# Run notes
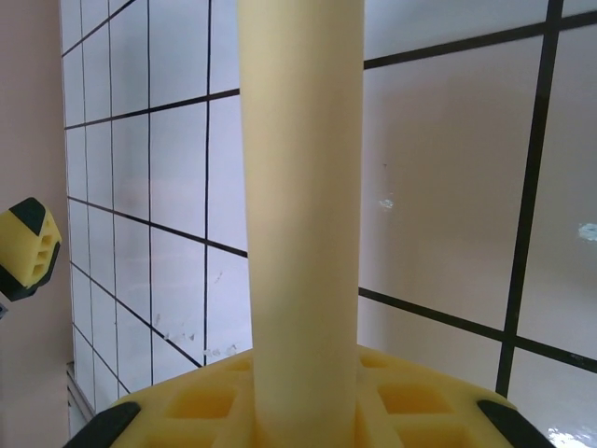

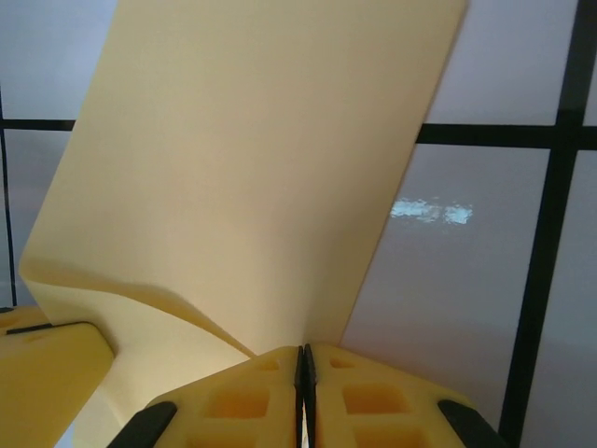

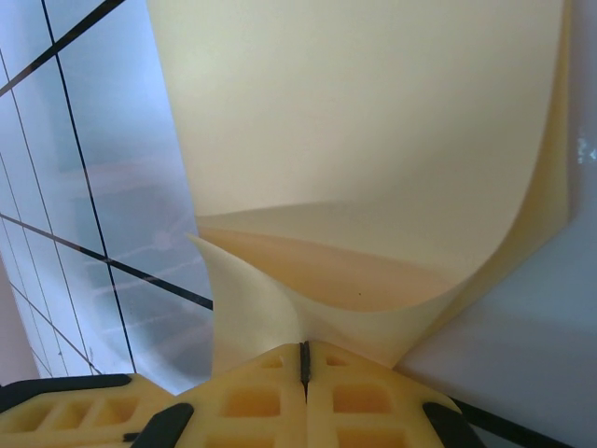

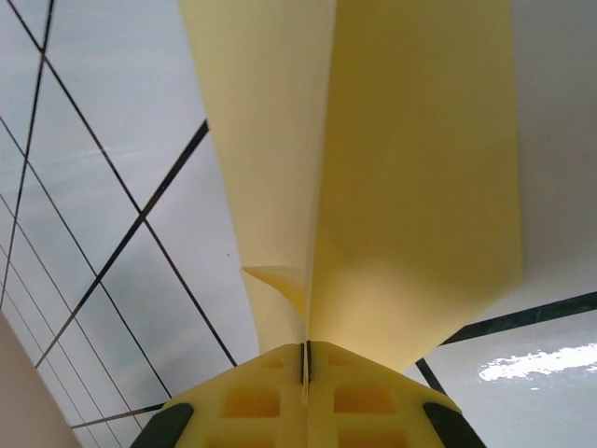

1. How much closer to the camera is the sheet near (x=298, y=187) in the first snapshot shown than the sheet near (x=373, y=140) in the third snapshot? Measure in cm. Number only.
2.0
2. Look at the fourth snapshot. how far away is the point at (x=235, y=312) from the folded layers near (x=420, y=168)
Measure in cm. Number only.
10.9
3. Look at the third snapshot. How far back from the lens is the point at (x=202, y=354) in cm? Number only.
13.9
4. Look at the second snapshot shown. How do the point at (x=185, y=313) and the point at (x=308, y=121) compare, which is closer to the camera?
point at (x=308, y=121)
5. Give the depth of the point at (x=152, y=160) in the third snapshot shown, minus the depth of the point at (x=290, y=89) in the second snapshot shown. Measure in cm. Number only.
3.9
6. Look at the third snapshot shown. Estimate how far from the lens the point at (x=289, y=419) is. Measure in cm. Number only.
5.8
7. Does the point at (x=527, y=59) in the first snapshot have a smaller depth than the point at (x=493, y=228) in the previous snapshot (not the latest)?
nope
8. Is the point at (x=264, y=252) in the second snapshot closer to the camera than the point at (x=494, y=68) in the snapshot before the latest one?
nope
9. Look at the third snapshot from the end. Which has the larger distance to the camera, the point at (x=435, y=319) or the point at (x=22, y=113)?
point at (x=22, y=113)
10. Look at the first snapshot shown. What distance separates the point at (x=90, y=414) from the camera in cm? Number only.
54.6
